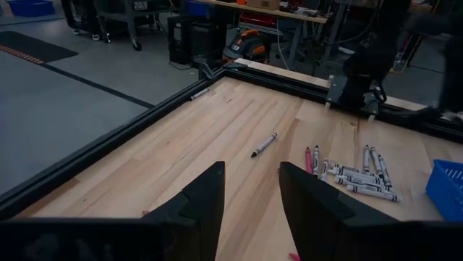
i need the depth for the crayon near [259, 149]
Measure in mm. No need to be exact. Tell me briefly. Somewhere near 437 millimeters.
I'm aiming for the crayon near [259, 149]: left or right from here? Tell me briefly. That's right.
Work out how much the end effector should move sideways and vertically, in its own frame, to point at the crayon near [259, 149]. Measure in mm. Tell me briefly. It's 38 millimeters right and 123 millimeters down.
